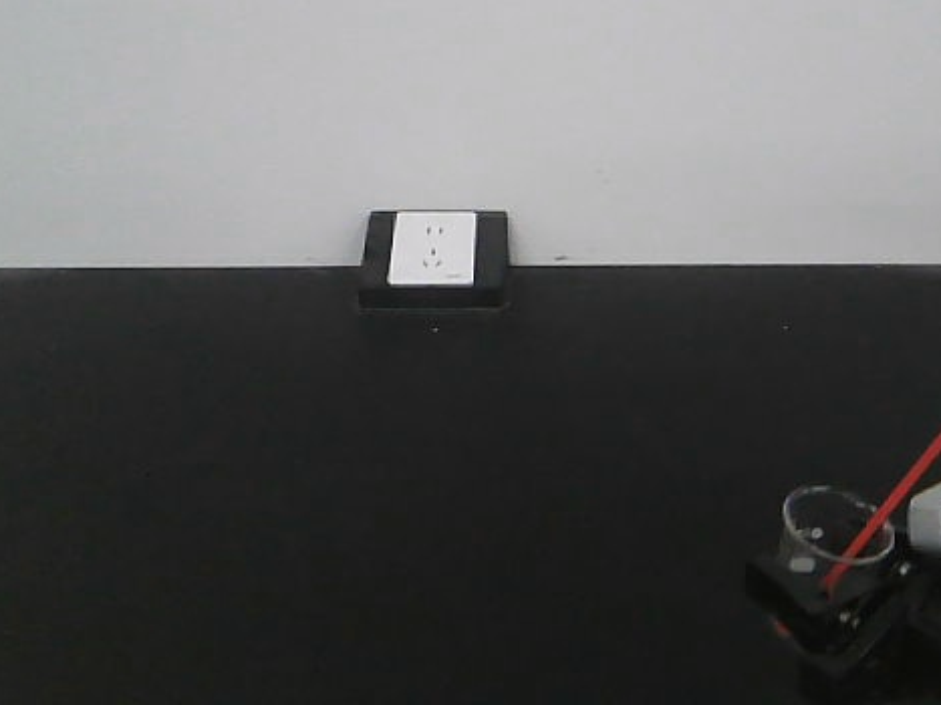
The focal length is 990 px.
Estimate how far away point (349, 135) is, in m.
1.03
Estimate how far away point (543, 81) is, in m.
1.01
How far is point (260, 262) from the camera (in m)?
1.09
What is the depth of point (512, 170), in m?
1.05
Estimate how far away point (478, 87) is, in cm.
101.3
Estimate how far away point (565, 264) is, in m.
1.10
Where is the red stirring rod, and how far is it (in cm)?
(897, 496), 55.6 cm
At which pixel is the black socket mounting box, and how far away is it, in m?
(492, 289), 1.017 m
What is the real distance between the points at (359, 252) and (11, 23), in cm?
40.5
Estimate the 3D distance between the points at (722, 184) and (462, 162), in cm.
27.7
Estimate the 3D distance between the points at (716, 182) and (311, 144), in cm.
42.7
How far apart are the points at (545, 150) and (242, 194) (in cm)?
32.8
